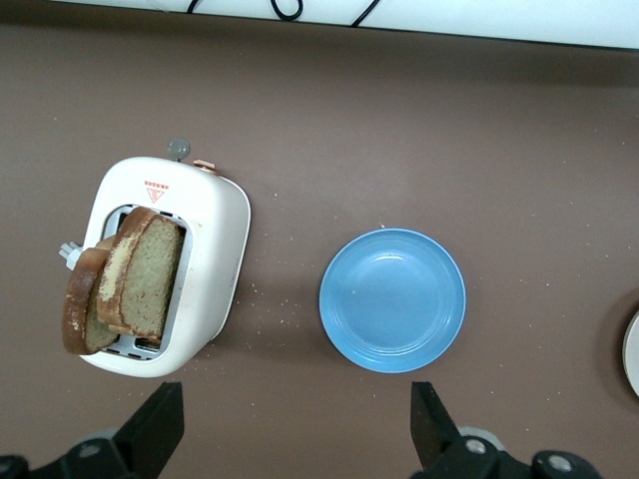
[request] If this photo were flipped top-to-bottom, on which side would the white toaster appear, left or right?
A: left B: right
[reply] A
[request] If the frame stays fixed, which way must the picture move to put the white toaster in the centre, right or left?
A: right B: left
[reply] A
